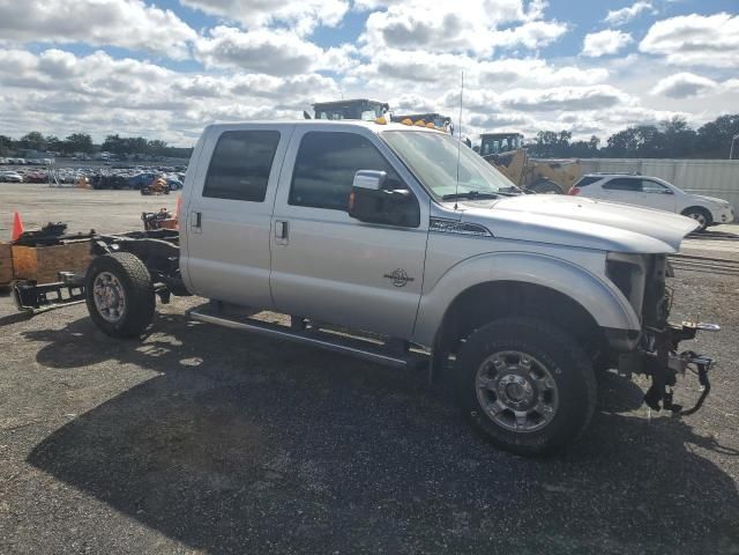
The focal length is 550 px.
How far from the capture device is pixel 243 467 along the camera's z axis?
327 cm

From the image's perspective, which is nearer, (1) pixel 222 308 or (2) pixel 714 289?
(1) pixel 222 308

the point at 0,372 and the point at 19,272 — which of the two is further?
the point at 19,272

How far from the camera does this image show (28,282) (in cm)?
625

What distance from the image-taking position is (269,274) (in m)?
4.55

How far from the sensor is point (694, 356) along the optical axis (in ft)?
11.1

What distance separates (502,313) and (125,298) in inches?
142

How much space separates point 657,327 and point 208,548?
2916 mm

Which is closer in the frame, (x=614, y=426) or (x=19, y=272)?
(x=614, y=426)

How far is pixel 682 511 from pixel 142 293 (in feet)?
15.3

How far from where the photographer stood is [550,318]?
12.1 feet

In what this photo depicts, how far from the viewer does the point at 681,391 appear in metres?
4.48

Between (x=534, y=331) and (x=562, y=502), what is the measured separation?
953mm

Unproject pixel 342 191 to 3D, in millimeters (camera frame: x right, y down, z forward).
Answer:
(-205, -650, 4184)

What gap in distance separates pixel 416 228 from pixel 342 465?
5.26 feet

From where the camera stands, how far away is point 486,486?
124 inches

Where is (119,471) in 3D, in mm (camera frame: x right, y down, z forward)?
(-1453, 1124, 3217)

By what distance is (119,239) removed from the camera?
20.1ft

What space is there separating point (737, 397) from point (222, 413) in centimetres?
399

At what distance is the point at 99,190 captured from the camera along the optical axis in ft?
150

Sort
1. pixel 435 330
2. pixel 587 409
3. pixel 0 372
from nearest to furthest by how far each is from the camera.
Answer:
pixel 587 409, pixel 435 330, pixel 0 372

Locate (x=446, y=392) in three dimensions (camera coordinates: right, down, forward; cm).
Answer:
(63, 94, 451)

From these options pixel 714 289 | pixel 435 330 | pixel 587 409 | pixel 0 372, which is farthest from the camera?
pixel 714 289
